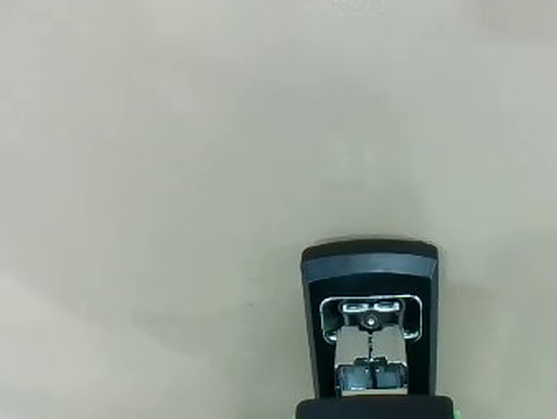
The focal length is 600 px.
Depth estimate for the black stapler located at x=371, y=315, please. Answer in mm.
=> About 137 millimetres
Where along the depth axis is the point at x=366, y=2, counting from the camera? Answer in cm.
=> About 12.2 centimetres
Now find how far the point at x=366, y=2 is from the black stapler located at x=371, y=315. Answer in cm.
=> About 7.1 centimetres
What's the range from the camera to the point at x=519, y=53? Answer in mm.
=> About 116 millimetres
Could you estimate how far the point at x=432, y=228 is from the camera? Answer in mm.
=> About 137 millimetres
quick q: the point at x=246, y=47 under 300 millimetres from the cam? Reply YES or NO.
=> YES
